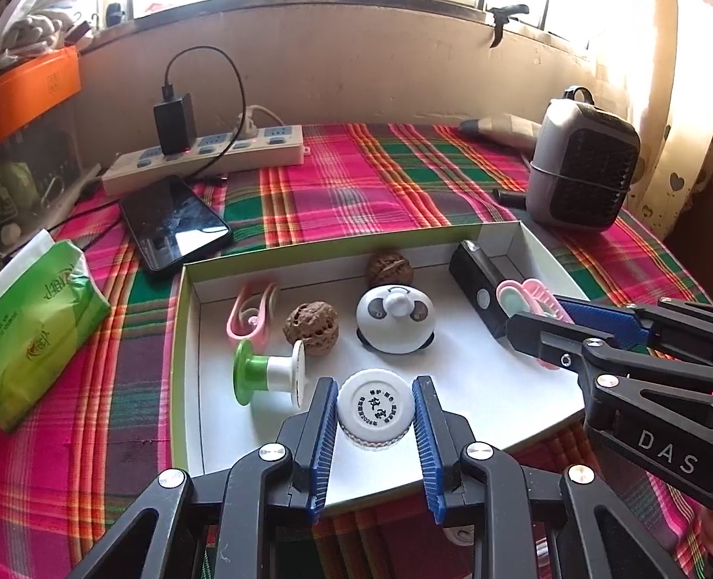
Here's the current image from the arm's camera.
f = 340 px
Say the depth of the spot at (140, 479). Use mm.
127 millimetres
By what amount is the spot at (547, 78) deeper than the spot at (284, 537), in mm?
361 millimetres
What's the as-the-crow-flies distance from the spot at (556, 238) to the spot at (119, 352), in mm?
380 millimetres
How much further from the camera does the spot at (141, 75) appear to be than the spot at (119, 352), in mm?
174 millimetres
